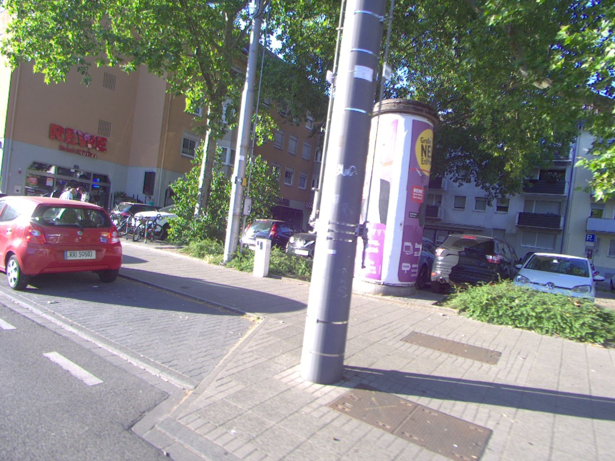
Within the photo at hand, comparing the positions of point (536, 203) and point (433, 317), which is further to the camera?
point (536, 203)

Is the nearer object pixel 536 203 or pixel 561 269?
pixel 561 269

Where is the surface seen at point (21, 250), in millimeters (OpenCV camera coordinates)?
(-4429, 310, 6205)

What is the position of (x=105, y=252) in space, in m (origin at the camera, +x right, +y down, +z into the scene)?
(-3.63, 0.38, 7.09)

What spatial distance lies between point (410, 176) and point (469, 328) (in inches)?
128

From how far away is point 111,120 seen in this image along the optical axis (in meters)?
24.6

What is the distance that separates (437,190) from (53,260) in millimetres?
35353

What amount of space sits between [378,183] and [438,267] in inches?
117

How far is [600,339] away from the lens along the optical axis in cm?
574

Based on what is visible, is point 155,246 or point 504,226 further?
point 504,226

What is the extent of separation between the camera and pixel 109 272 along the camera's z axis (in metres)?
7.44

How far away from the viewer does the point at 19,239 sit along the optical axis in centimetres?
631

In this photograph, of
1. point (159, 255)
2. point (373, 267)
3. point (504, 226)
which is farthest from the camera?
point (504, 226)

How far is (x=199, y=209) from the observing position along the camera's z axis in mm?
14812

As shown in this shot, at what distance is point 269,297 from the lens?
7.24 m

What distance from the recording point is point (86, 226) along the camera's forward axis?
23.9 feet

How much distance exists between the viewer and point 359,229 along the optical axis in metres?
3.74

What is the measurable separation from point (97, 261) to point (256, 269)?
11.5 feet

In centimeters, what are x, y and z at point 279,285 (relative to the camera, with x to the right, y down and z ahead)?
(-61, 119, 850)

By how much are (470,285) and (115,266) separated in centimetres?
771

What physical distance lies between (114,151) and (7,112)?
216 inches

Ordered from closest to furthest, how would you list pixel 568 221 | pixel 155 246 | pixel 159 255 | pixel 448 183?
pixel 159 255
pixel 155 246
pixel 568 221
pixel 448 183

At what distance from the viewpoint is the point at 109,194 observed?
81.8 feet
